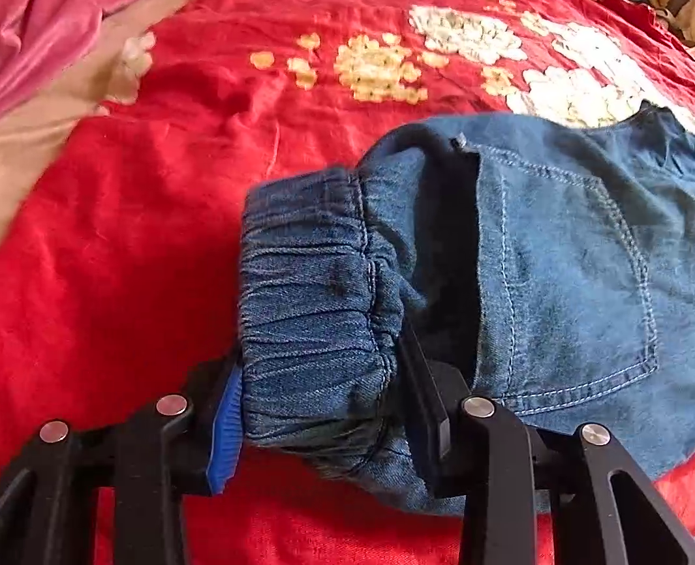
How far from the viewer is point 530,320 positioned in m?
0.13

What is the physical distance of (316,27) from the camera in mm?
272

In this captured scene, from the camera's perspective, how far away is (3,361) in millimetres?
119

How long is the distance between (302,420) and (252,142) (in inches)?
6.49

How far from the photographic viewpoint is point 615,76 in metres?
0.30

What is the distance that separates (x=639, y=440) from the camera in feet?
0.40

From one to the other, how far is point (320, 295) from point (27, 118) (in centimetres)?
32.2

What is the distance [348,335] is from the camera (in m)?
0.10

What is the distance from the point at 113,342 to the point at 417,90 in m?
0.23

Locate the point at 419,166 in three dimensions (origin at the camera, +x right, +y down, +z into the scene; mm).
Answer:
(25, -40, 134)

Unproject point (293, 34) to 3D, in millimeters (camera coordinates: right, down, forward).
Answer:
(-40, -191, 267)

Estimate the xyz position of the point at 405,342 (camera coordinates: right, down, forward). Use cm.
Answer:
(1.5, 1.6, 10.5)

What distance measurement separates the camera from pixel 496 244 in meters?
0.13

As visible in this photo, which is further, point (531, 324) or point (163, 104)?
point (163, 104)

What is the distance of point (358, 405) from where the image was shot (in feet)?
0.33

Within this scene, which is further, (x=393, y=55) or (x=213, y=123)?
(x=393, y=55)

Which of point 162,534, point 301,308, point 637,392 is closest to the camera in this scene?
point 162,534

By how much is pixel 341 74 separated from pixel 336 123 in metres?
0.06

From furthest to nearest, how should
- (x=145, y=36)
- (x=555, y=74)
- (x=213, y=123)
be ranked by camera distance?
(x=555, y=74) > (x=145, y=36) > (x=213, y=123)

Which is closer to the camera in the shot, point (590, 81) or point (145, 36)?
point (145, 36)

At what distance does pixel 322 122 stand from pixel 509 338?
168 mm

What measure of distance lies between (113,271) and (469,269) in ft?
0.47

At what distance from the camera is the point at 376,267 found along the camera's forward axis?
0.372 ft
